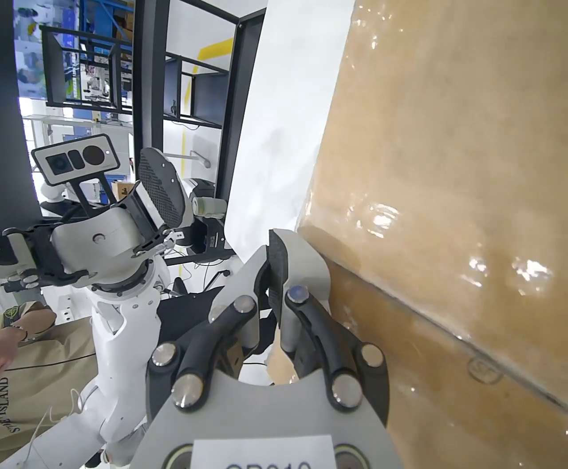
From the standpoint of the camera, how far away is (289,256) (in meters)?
0.091

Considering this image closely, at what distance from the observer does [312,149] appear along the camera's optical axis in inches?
12.91

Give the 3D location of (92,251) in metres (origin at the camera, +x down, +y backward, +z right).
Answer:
(0.013, -0.162, -0.143)

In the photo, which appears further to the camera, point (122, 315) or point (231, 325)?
point (122, 315)

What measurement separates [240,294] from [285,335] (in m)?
0.025

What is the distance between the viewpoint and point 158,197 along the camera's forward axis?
0.160m

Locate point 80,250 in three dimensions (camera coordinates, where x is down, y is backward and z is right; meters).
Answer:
(0.012, -0.157, -0.148)

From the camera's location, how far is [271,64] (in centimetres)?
37.5

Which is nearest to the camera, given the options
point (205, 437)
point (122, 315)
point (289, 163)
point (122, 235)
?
point (205, 437)

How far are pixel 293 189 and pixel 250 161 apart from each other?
5.63 inches

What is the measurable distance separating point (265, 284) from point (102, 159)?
217 mm

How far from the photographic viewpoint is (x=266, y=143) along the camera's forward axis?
0.417 m

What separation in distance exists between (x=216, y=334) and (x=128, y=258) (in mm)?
158

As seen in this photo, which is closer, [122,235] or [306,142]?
[122,235]

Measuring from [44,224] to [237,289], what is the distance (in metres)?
0.172

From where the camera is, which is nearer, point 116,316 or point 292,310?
point 292,310

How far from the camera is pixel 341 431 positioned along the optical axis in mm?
52

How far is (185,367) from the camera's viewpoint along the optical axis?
62 millimetres

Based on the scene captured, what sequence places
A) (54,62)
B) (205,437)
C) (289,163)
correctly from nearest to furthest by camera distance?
(205,437) → (289,163) → (54,62)

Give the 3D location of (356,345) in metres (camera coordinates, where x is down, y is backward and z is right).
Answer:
(0.035, -0.067, 0.025)

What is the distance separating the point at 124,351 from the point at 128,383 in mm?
80

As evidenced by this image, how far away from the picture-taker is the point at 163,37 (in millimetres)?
414

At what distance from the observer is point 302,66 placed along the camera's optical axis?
0.319 meters
